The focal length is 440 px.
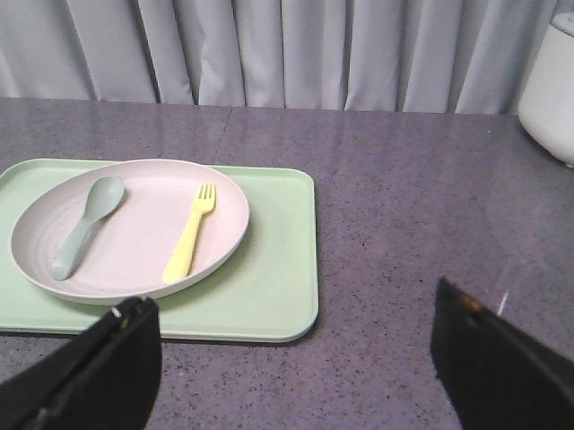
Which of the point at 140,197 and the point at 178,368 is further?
the point at 140,197

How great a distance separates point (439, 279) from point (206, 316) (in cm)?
21.8

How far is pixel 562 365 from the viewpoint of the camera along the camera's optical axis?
0.250 feet

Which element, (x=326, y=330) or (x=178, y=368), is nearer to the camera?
(x=178, y=368)

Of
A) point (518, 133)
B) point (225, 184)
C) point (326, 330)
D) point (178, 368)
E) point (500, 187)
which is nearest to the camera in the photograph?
point (178, 368)

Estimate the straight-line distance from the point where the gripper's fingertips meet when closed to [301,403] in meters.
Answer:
0.228

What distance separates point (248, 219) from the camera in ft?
1.584

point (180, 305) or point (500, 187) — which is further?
point (500, 187)

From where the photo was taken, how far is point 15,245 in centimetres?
40.4

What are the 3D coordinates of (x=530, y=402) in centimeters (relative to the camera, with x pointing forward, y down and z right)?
(7.3, 3.2, 4.0)

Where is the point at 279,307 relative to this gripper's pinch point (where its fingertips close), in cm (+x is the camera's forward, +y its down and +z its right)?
(26.8, 5.8, -0.7)

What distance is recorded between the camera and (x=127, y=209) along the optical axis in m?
0.496

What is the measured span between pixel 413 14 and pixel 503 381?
0.670 meters

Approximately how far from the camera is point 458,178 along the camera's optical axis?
57.4 centimetres

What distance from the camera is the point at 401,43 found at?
0.683 meters

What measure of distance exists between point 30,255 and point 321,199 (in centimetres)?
30.8

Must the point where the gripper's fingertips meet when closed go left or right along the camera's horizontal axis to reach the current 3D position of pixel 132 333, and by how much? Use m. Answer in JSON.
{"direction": "left", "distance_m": 0.037}

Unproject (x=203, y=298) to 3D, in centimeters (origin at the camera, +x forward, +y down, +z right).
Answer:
(39.2, 8.4, -7.2)

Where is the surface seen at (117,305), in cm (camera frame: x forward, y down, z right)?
(37.0, 8.4, -13.9)

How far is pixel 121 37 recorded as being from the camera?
0.686m

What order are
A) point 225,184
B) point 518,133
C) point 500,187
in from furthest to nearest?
point 518,133, point 500,187, point 225,184

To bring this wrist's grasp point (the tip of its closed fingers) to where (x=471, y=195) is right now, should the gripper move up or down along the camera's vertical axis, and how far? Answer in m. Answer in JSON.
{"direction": "up", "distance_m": 0.043}

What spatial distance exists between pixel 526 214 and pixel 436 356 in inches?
18.32

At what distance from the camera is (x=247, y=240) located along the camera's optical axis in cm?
45.7

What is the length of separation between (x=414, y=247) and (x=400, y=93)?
366mm

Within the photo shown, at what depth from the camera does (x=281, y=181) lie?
55.2 centimetres

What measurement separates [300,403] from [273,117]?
1.604ft
